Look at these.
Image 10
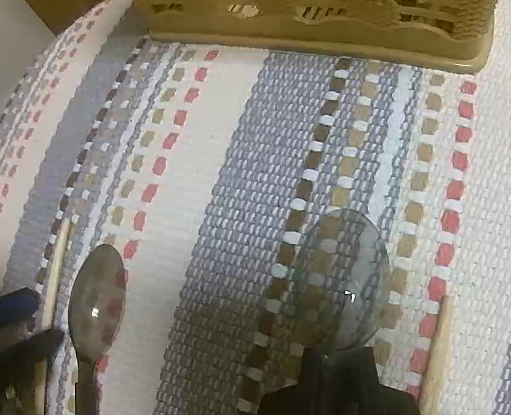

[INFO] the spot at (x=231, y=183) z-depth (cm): 15.7
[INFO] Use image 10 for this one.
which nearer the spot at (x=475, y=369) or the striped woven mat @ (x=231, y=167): spot at (x=475, y=369)
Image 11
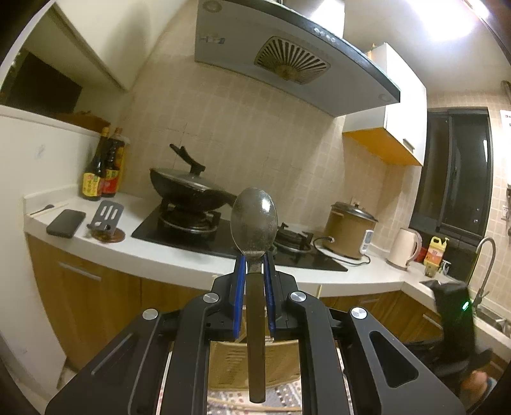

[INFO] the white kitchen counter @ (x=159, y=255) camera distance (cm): 40.2
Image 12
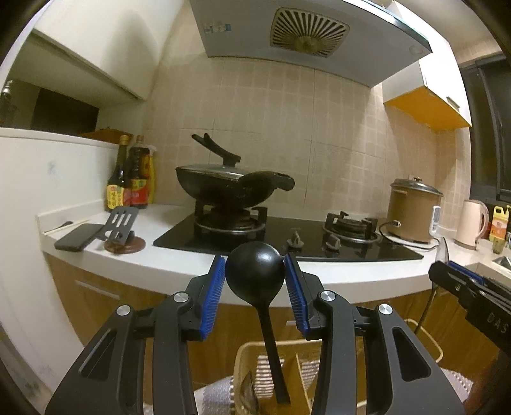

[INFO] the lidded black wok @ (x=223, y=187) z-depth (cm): 46.7
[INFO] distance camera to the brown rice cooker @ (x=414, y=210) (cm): 59.7
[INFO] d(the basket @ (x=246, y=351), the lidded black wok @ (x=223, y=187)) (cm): 38.7
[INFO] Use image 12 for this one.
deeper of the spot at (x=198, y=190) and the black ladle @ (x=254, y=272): spot at (x=198, y=190)
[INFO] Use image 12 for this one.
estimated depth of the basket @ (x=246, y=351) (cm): 12.8
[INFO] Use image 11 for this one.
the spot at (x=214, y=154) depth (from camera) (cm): 93.1
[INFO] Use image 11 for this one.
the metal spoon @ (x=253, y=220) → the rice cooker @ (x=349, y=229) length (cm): 87.0
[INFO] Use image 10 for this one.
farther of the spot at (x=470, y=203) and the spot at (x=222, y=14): spot at (x=222, y=14)
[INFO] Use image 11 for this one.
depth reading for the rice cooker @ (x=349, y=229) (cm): 86.7
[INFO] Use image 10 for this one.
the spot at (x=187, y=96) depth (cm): 18.2
